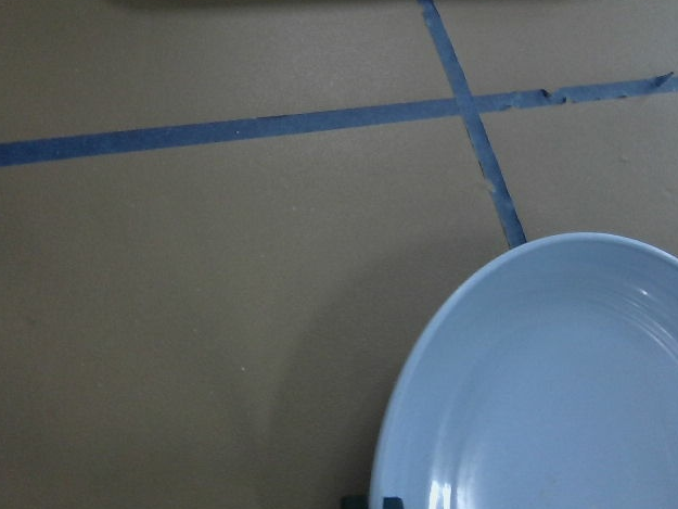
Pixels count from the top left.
[request] Find the distance between the spot at pixel <267, 297> and the camera. (in inches) No need to be exact. Format: JSON
[reply] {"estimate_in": 8}
[request] Find the distance between the spot at pixel <61, 183> and the camera. (in inches) No need to be exact. Format: JSON
[reply] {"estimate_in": 8}
[request] Find the distance between the spot at pixel <611, 280> and the camera. (in inches) No need to be exact. Format: JSON
[reply] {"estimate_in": 8}
[request] Find the distance between the spot at pixel <580, 450> and the camera. (in inches) No need to be exact. Format: JSON
[reply] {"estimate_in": 8}
[request] Find the distance between the spot at pixel <353, 328> and the camera. (in inches) No need to be exact. Format: JSON
[reply] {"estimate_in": 8}
[request] Find the distance between the spot at pixel <360, 448> and the camera. (in inches) No need to be exact. Format: JSON
[reply] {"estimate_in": 7}
